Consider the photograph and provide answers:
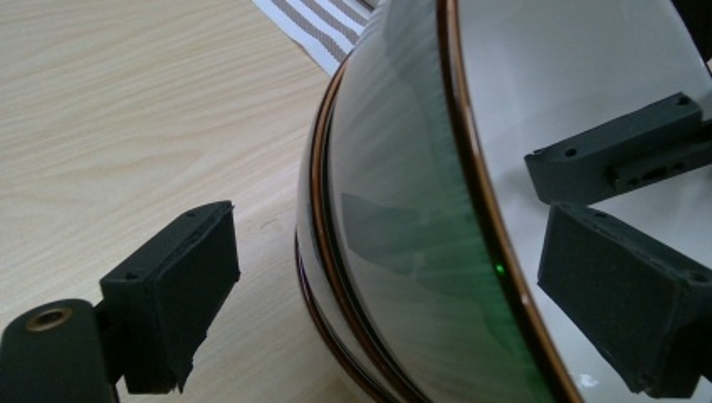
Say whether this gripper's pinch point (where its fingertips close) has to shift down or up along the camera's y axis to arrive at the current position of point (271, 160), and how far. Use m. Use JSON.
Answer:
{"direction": "up", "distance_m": 0.031}

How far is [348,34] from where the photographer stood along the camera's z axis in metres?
0.284

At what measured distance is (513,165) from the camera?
0.148 metres

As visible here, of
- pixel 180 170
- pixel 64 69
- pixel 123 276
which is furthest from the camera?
pixel 64 69

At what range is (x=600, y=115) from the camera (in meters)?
0.137

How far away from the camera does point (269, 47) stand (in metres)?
0.262

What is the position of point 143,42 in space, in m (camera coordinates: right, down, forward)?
(-0.144, -0.108, 0.245)

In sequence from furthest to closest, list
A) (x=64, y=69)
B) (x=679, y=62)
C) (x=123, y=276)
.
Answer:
(x=64, y=69) → (x=679, y=62) → (x=123, y=276)

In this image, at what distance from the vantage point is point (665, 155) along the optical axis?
9.2cm

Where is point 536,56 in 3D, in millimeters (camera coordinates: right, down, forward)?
(60, -49, 121)

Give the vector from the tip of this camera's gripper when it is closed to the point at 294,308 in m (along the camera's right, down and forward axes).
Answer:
(-0.036, 0.039, 0.045)

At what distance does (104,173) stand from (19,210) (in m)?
0.037

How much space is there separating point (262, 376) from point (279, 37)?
231 mm

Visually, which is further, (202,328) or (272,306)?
(272,306)

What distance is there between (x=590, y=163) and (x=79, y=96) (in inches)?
10.05

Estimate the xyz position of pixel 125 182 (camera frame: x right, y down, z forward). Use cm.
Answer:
(-11.6, -1.0, 18.2)

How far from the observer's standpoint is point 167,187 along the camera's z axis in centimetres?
18.4

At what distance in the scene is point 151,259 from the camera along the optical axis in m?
0.067

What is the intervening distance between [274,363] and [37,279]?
105mm

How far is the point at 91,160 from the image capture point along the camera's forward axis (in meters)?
0.186

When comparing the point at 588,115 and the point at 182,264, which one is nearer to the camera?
the point at 182,264

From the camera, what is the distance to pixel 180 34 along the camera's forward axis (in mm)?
256

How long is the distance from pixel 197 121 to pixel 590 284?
20.6 cm

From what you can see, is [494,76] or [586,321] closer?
[586,321]

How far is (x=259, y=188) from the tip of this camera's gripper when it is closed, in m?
0.100

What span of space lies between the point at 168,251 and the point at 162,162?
0.468ft

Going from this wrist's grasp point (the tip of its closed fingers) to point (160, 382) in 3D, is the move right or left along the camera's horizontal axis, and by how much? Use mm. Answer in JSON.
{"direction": "left", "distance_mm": 45}
